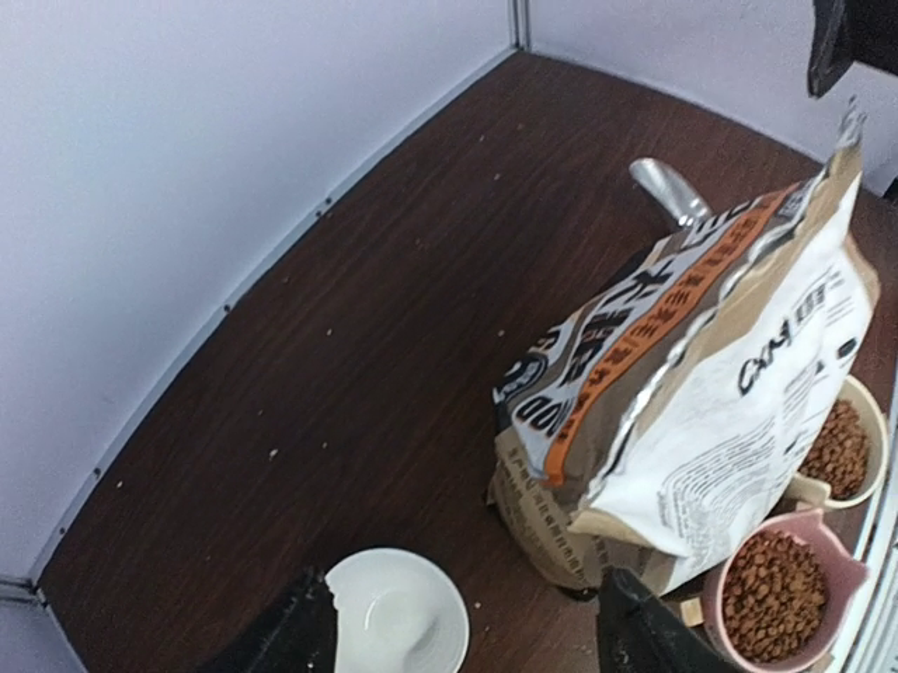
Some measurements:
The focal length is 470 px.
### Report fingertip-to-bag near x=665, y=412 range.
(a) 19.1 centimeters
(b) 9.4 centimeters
b

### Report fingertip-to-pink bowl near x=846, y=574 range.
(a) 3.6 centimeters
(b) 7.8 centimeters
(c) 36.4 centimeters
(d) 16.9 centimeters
c

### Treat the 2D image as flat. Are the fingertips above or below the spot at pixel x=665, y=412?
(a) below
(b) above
a

